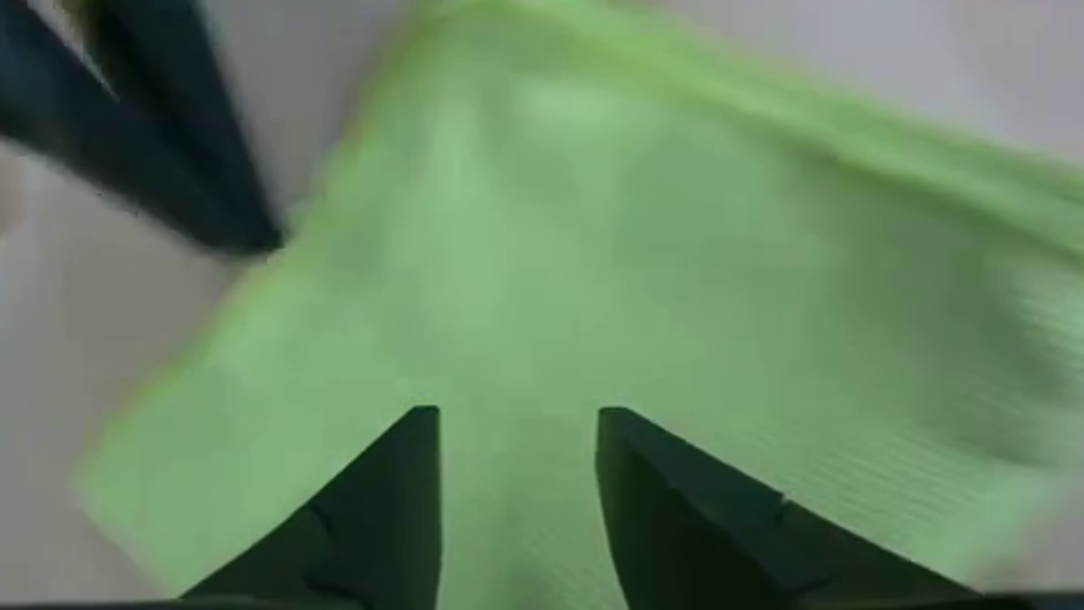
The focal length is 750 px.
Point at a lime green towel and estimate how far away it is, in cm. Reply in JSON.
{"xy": [624, 224], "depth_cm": 15.8}
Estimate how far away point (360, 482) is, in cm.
8.1
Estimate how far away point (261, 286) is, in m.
0.185
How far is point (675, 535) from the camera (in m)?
0.079
